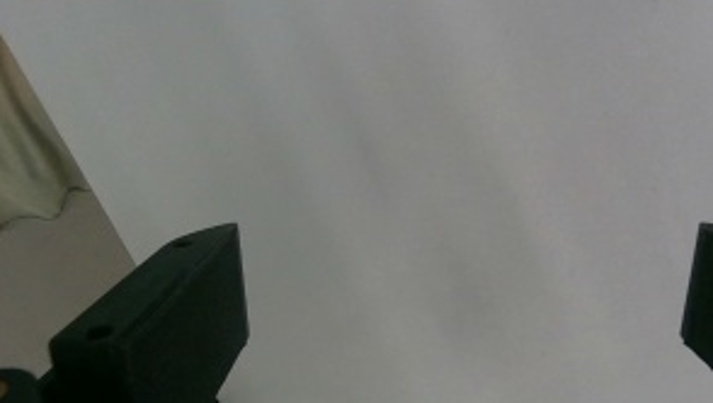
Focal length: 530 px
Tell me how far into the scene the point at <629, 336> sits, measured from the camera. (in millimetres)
180

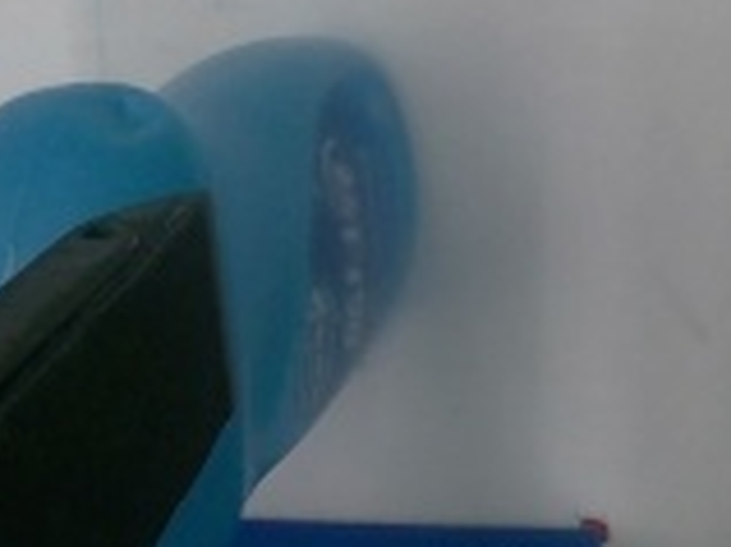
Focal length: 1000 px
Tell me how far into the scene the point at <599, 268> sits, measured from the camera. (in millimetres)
298

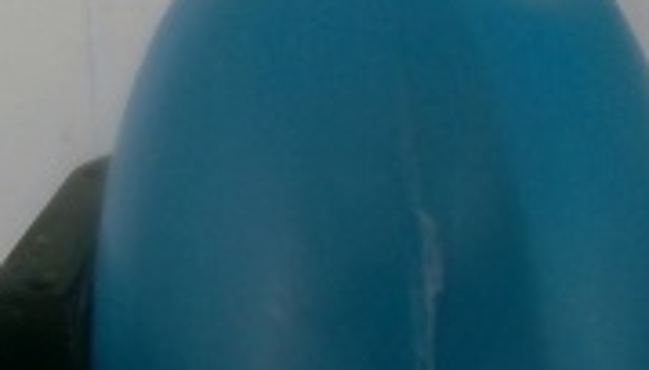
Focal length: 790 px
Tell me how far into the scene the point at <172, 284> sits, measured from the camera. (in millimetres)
76

